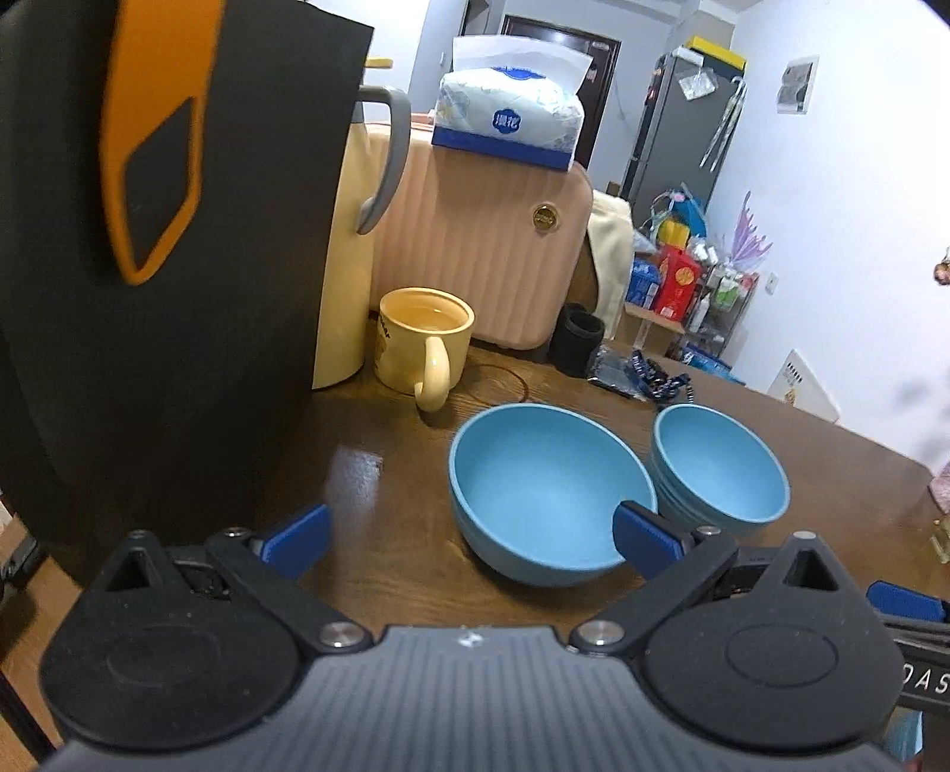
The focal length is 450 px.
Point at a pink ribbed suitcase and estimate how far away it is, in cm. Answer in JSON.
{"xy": [490, 231], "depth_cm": 46.1}
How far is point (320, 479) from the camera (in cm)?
34.2
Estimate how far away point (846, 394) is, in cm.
103.8
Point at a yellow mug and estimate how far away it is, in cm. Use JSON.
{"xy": [420, 315], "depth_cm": 47.8}
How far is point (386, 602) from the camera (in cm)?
27.1
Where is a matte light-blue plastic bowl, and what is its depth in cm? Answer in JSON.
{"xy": [539, 478], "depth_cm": 36.2}
